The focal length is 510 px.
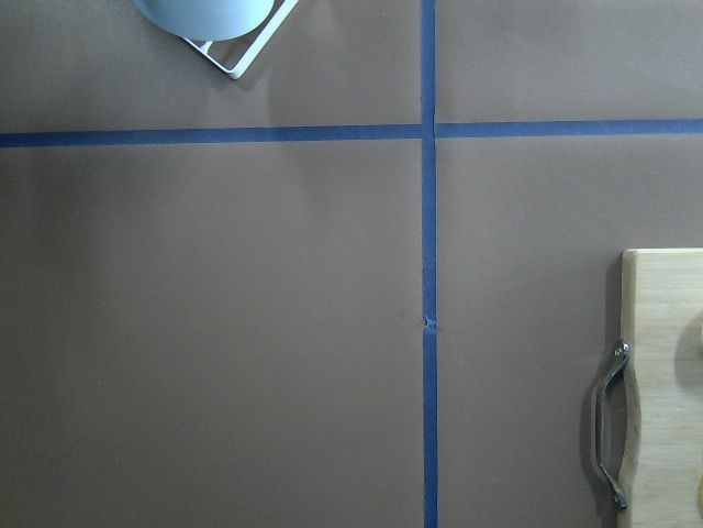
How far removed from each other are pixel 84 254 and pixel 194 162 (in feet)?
0.341

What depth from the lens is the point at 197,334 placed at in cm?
36.5

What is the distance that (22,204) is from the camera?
0.363 m

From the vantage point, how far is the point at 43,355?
0.368m

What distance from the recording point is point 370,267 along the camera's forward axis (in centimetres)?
35.9

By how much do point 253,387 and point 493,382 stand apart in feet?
0.561

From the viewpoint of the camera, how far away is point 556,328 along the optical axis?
1.171ft

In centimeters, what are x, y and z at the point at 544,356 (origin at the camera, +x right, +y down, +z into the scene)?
(13.5, 6.4, 35.8)

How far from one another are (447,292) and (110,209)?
246mm

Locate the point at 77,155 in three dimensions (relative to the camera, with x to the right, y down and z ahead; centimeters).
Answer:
(-19.4, -7.8, 36.1)

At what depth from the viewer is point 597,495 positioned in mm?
361

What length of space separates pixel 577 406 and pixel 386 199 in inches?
7.80

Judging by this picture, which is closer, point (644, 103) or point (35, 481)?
point (644, 103)

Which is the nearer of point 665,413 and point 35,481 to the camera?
point 665,413

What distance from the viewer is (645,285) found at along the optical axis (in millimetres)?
340

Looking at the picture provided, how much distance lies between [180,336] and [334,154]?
0.555 ft

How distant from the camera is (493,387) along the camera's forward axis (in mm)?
360

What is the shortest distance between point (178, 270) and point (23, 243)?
11.4 centimetres

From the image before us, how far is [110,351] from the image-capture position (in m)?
0.367

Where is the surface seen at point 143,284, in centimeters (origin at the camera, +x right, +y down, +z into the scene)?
(-14.9, 1.3, 36.4)
